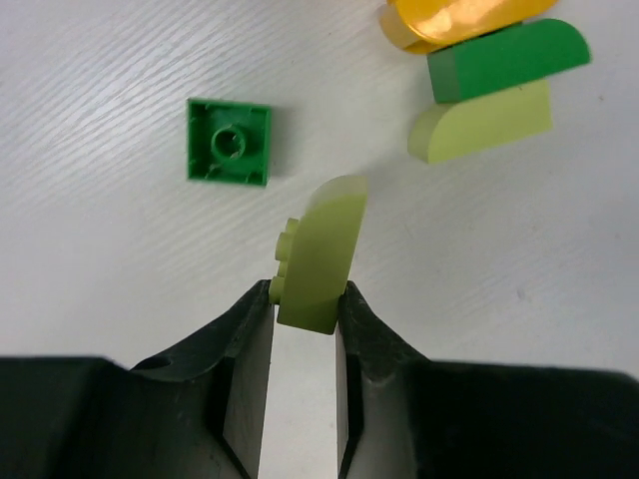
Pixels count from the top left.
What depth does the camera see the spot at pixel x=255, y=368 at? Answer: I'd estimate 4in.
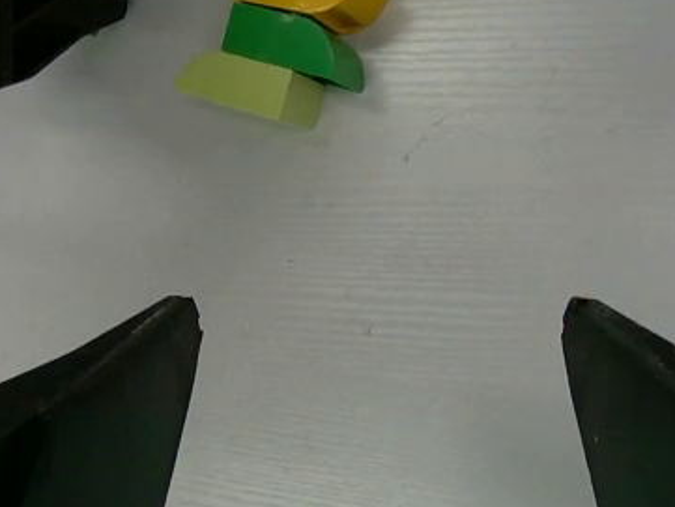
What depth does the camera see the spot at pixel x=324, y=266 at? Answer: I'd estimate 12in.
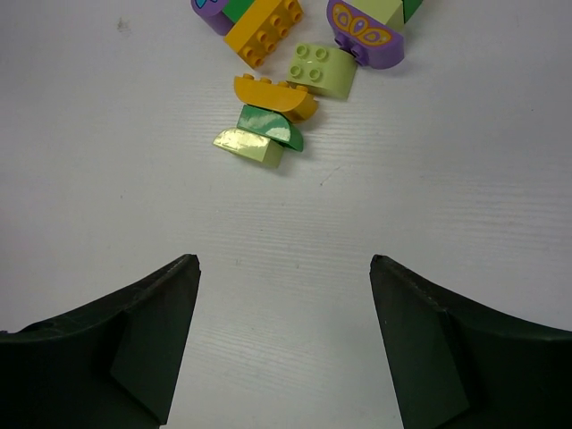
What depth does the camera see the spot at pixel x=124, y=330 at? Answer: I'd estimate 3in.
